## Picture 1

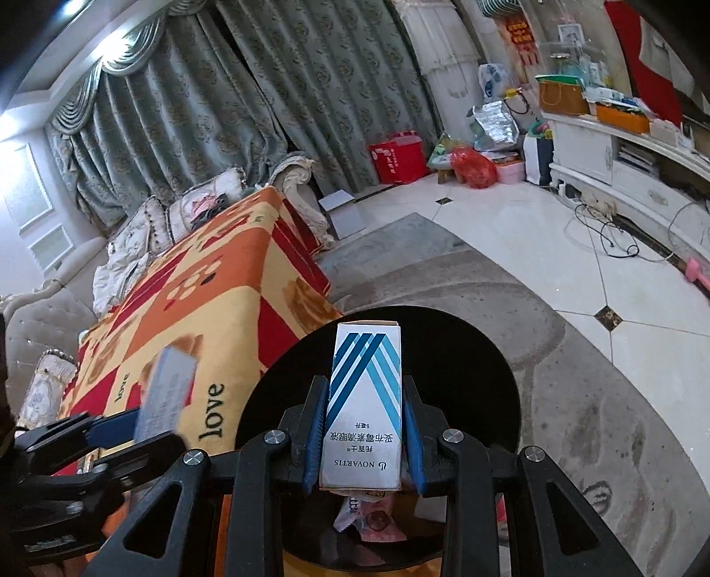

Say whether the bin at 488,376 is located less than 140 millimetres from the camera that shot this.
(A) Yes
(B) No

B

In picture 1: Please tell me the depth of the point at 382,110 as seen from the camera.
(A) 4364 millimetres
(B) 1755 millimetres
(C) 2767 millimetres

B

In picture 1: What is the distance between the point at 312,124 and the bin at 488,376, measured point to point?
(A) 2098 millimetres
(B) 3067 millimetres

A

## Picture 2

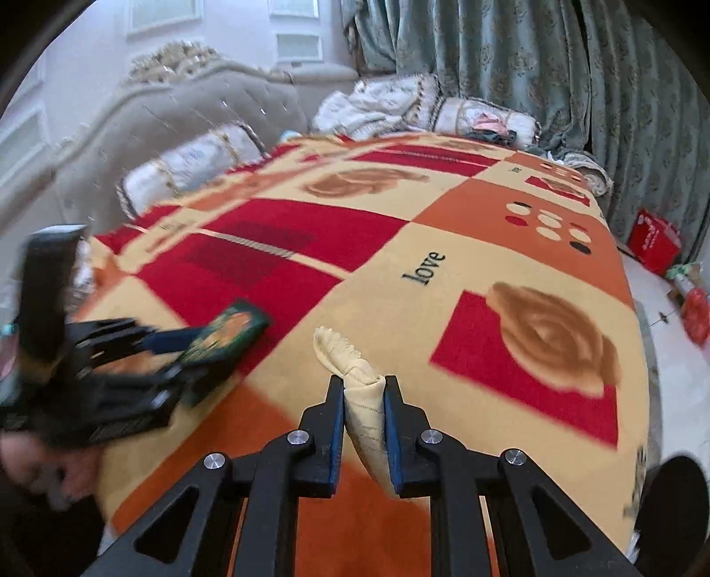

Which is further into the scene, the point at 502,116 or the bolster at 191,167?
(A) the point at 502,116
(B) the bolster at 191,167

A

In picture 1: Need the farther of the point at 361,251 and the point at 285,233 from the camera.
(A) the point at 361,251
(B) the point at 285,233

A

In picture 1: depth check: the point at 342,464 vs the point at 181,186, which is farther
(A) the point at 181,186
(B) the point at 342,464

A

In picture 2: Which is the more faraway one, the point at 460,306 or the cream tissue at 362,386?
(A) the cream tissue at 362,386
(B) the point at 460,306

B

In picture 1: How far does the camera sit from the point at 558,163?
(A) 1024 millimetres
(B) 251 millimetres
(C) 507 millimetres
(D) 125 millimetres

A

